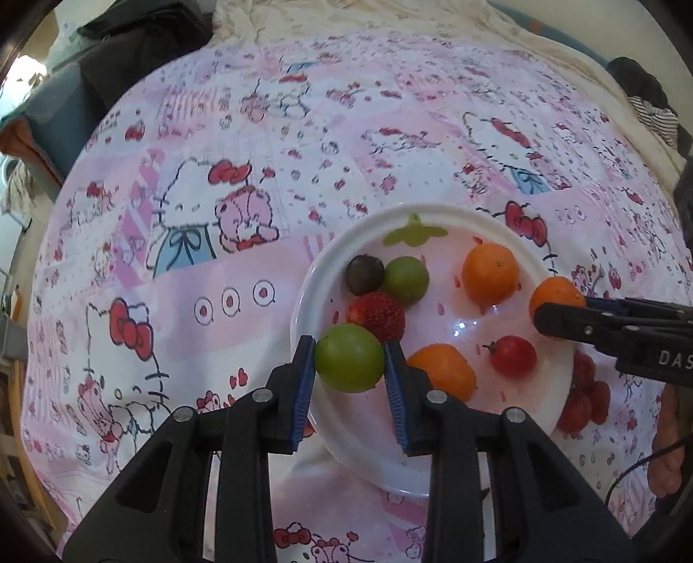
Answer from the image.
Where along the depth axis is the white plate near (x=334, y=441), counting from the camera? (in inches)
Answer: Roughly 4.7 in from the viewpoint.
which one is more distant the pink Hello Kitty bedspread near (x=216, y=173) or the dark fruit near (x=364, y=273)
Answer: The pink Hello Kitty bedspread is more distant.
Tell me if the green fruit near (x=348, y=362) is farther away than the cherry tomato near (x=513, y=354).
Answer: nope
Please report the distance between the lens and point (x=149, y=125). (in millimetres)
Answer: 211 mm.
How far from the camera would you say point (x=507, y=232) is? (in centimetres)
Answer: The camera is 18.2 cm from point (x=507, y=232).
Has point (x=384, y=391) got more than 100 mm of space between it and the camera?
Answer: yep
